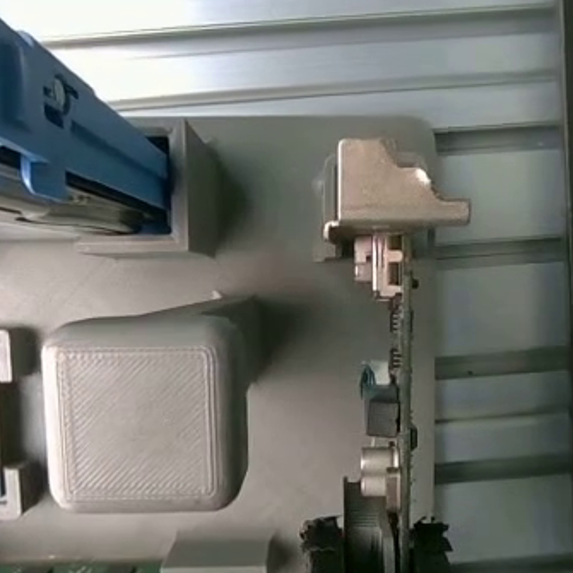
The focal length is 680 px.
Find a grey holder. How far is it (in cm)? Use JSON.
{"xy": [146, 392], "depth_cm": 9.9}
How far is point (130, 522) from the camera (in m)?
0.245
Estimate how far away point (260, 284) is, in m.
0.237
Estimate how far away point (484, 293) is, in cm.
24.2
